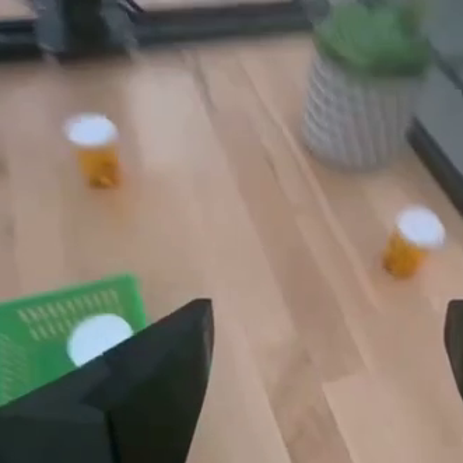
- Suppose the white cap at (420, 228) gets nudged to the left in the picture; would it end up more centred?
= yes
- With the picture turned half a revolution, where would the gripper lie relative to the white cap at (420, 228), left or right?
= right
